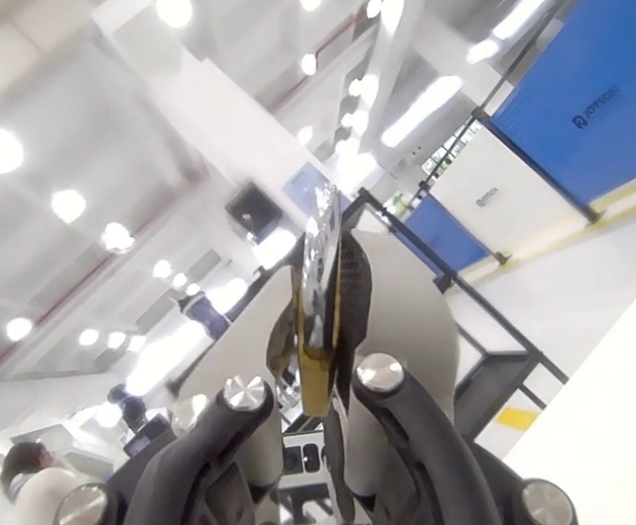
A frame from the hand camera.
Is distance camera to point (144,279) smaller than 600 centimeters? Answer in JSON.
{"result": true}

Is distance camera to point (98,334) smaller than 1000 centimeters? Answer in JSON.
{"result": true}

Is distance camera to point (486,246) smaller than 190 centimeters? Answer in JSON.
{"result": false}

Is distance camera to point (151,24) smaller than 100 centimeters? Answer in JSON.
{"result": false}

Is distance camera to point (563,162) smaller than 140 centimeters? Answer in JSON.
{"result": false}

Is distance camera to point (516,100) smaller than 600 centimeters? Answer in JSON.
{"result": true}

